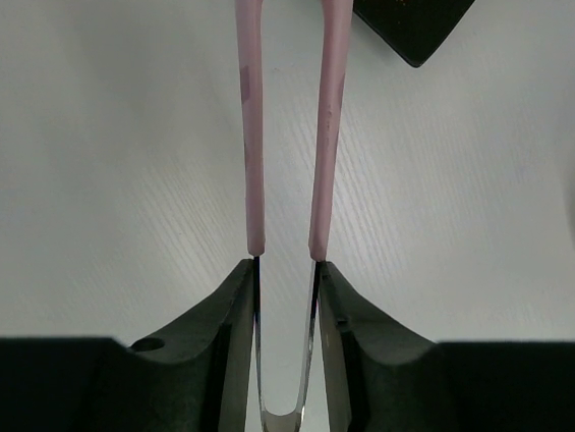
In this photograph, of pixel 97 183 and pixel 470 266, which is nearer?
pixel 97 183

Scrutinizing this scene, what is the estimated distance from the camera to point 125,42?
0.22 m

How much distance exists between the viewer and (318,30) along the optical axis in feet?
0.74

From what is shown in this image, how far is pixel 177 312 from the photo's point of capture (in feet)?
0.87

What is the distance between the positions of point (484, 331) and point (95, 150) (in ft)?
0.97

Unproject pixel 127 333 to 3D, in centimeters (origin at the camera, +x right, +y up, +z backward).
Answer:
(-10.7, -7.9, -26.6)

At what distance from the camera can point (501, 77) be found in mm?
242

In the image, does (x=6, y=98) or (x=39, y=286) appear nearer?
(x=6, y=98)

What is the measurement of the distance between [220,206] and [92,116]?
0.291ft

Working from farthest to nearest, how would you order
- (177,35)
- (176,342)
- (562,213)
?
(562,213) → (177,35) → (176,342)

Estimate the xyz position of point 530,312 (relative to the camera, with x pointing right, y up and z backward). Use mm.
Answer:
(183, -72, -292)

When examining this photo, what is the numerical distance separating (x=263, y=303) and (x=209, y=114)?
0.13m

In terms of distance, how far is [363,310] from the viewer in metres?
0.10

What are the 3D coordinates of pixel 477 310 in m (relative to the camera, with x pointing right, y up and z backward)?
(0.140, -0.069, -0.287)

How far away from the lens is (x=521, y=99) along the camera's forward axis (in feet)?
0.81

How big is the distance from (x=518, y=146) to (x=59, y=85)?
28.2 centimetres

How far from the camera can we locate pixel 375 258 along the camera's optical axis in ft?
0.88

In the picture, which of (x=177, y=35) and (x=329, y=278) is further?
(x=177, y=35)

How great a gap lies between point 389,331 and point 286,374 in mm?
225

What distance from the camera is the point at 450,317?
11.27 inches

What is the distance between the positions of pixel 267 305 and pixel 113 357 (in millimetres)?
241

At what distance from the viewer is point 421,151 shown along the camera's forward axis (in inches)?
9.85

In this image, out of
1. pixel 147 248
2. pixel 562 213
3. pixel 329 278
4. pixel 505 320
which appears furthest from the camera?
pixel 505 320
